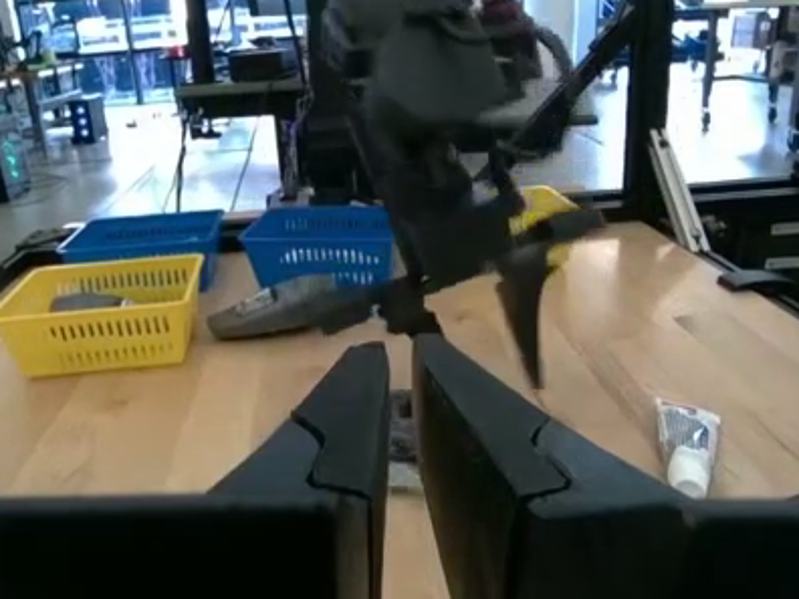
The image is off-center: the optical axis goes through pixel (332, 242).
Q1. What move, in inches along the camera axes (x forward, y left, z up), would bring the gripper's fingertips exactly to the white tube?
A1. (10.5, -7.7, -3.4)

